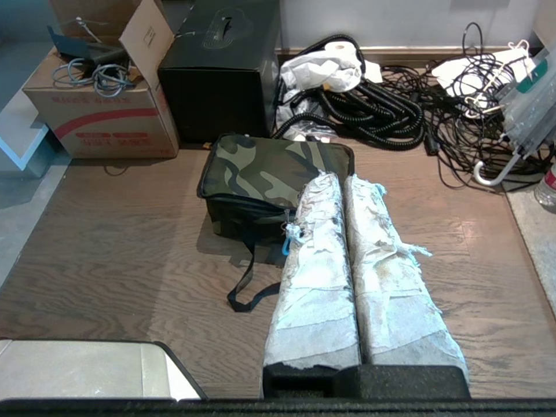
Question: I want to know how far the soft rectangular green-brown-black camouflage bag seen at (266, 173) is from the camera.
[a] 31.3 inches
[b] 44.1 inches
Answer: a

Question: I want to know how far the wooden floor seen at (110, 254) is from the camera.
[a] 36.0 inches
[b] 152.5 inches
[c] 58.3 inches
[d] 94.3 inches
Answer: a

Question: I want to know how far the spot at (498, 330) is from the camera.
[a] 49.3 inches
[b] 28.2 inches
[c] 86.2 inches
[d] 150.7 inches
Answer: b

